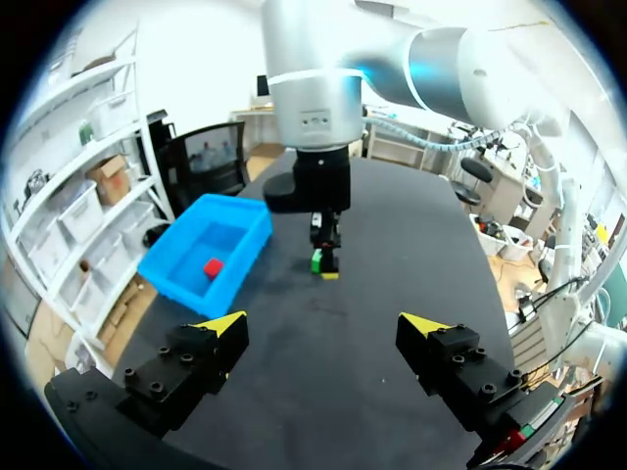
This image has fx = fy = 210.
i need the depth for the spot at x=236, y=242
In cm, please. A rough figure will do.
Its depth is about 39 cm.
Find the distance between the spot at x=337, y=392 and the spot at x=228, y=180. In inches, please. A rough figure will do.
49 in or so.
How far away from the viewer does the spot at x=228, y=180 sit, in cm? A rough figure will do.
The depth is 114 cm.
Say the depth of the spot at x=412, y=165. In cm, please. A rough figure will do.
278 cm.
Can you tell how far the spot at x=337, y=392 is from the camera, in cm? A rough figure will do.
The camera is 21 cm from the spot at x=337, y=392.
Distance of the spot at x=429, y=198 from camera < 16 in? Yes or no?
no
